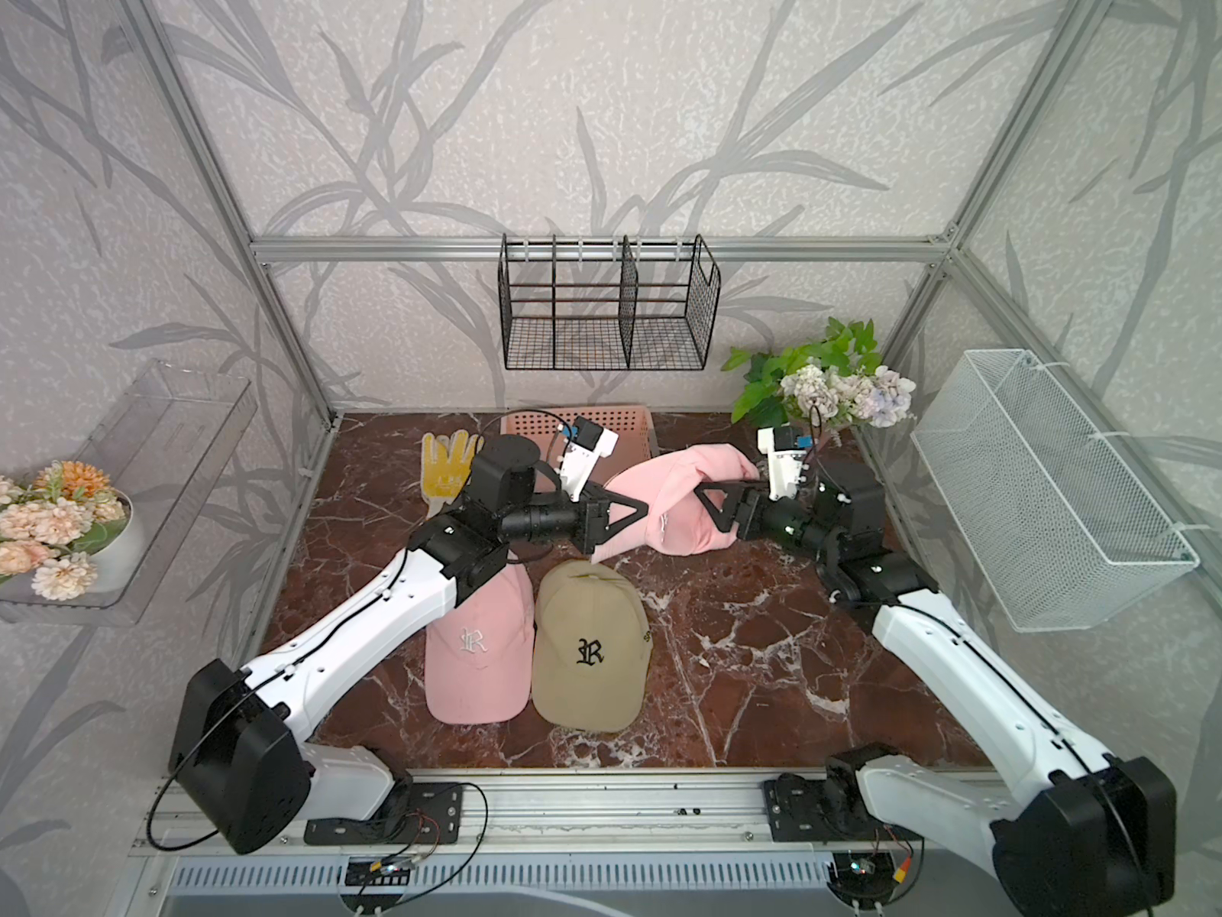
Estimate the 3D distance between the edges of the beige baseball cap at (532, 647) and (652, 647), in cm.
18.7
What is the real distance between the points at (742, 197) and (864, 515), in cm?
59.2
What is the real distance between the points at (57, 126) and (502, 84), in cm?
53.1
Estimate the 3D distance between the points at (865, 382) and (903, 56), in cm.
44.8
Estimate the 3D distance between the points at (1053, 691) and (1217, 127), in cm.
70.4
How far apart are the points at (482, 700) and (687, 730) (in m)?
0.30
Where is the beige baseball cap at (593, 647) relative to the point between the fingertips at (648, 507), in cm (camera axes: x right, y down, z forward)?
-6.1, 21.9, 14.2
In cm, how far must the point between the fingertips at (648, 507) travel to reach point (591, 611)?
23.1
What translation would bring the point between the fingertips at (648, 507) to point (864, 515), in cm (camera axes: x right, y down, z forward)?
21.0, -0.1, -10.6
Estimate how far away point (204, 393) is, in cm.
89.1
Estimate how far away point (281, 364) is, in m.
1.10
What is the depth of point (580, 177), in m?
0.90
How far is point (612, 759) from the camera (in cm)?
79.8
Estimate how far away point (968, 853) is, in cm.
50.5
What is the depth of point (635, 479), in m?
0.69
